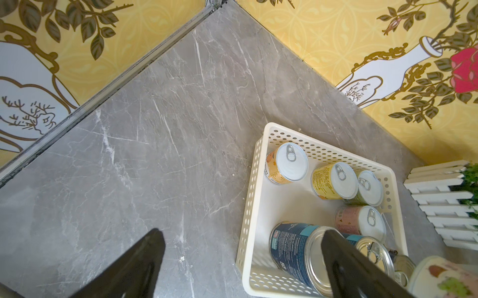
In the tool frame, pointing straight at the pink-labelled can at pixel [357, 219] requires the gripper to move down.
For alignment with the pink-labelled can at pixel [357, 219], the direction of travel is right.
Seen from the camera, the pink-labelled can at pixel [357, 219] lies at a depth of 34.9cm.
